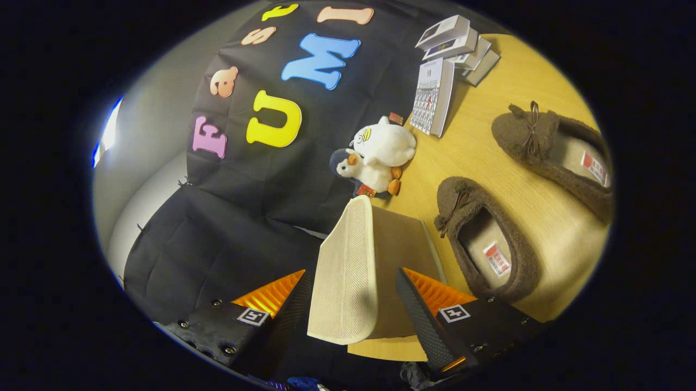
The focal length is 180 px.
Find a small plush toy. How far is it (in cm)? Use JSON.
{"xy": [373, 178], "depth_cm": 53.1}
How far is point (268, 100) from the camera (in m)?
0.684
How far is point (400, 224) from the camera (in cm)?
31.2
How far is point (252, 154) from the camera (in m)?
0.868
